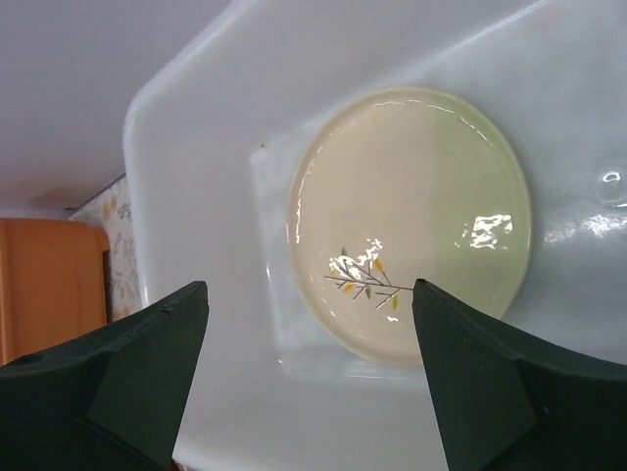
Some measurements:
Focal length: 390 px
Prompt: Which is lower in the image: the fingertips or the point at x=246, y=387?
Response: the point at x=246, y=387

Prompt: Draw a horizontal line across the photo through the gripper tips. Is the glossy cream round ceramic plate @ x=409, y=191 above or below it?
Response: above

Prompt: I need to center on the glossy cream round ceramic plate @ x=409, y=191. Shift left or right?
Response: right

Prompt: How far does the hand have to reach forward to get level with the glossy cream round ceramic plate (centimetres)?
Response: about 13.8 cm

